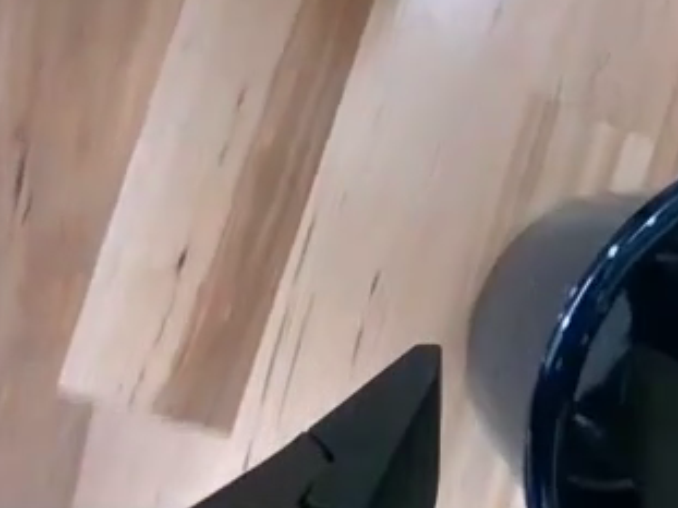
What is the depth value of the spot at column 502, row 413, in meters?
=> 0.186
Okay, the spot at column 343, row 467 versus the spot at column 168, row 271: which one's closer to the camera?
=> spot at column 343, row 467
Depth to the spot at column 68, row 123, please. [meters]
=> 0.190
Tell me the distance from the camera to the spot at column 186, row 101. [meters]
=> 0.190
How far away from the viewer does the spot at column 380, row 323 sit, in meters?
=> 0.195
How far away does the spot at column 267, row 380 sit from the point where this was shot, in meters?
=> 0.197
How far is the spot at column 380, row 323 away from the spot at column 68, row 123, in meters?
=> 0.092
